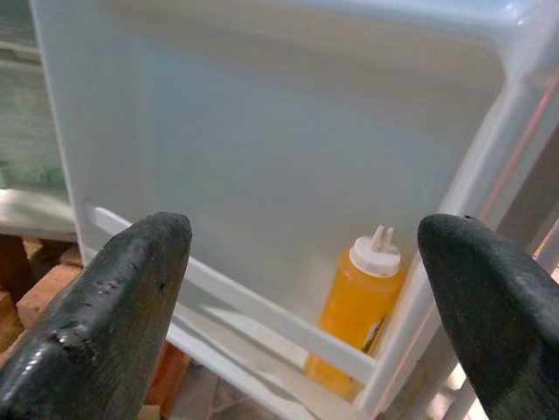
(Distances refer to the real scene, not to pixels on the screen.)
The point at (344,291) and the point at (120,294) are 23.2 centimeters apart.
The range from the camera to the bottle near (358,298) is 26.4 centimeters.
Ranking the point at (388,313) and the point at (515,362) by depth, the farther comes out as the point at (388,313).
Between the point at (344,291) and the point at (216,296), the more distant from the lens is the point at (216,296).
Between the point at (135,73) and the point at (120,294), the more distant from the lens is the point at (135,73).
From where the picture was taken, the point at (138,145) is about 36.4 centimeters away.
